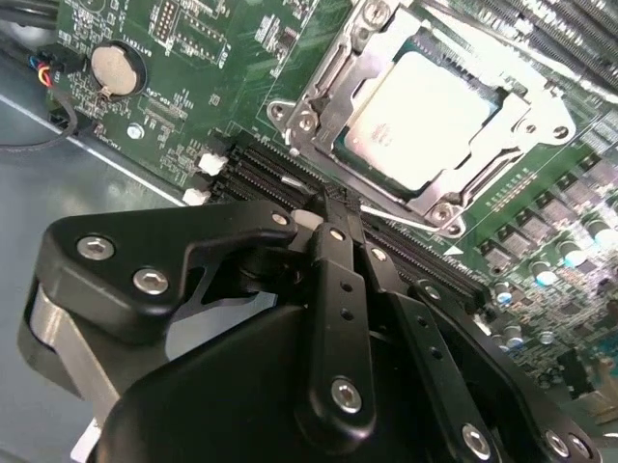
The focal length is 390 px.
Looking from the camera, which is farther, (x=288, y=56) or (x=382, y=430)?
(x=288, y=56)

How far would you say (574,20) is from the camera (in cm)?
12.3

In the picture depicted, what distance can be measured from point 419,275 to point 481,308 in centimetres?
3.2

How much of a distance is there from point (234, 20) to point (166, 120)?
2.13 inches

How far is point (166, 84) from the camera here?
16.2 centimetres

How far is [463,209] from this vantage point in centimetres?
16.3

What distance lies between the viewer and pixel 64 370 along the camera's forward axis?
0.247ft

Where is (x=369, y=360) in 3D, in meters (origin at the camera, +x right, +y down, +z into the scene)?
(0.012, 0.025, 0.072)

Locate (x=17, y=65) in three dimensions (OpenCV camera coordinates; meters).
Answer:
(-0.141, -0.080, 0.185)

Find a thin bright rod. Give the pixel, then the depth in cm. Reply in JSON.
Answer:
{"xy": [410, 223], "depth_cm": 17.4}

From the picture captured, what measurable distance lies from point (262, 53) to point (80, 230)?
0.347 feet

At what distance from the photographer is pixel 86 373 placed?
0.07m

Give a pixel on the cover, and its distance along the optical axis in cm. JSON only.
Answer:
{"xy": [333, 87], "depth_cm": 14.4}

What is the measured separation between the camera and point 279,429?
0.06 meters

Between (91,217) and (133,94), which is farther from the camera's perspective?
(133,94)

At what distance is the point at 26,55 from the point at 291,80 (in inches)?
5.29

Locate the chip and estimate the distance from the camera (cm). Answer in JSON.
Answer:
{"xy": [420, 122], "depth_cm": 14.3}

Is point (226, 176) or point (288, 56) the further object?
point (226, 176)

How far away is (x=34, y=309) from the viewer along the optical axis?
72 millimetres

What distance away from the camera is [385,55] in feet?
0.44
